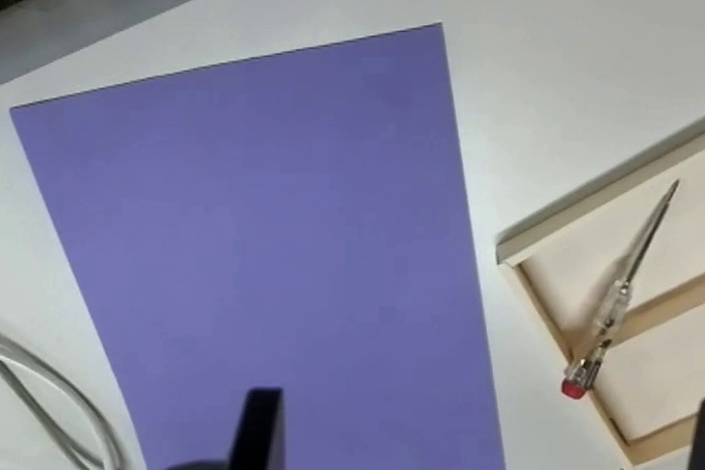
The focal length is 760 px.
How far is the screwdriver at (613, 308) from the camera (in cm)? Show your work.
True size: about 14.1 cm
Edges: (569, 397), (678, 180)
Size in pixels = sqrt((678 - 569)^2 + (397 - 180)^2) = 243 px
Depth = focal length * true size / size in pixels = 760 * 14.1 / 243 = 44.1 cm
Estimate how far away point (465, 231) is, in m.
0.467
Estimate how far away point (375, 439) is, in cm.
54.8
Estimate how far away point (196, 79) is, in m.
0.436
